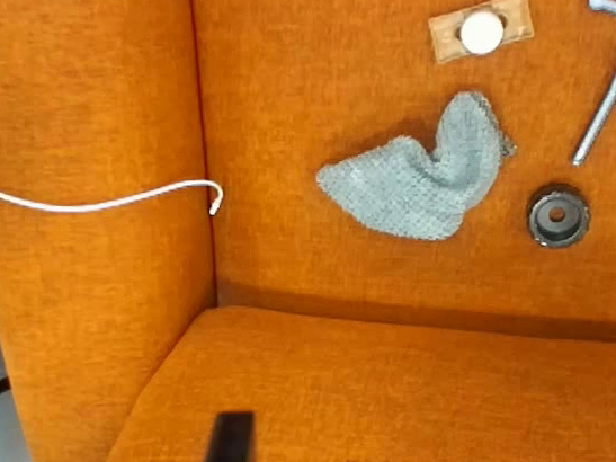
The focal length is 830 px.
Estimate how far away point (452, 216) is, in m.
0.812
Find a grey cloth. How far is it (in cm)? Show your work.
Location: (408, 190)
Edge pixels: (356, 218), (504, 137)
Apparent size = √((504 − 356)² + (218 − 137)²) = 169 px
Physical size ≈ 16.7 cm
Depth = focal length × physical size ÷ apparent size = 830 × 16.7 ÷ 169 = 82.0 cm
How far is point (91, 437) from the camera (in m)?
0.915
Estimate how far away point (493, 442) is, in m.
0.757
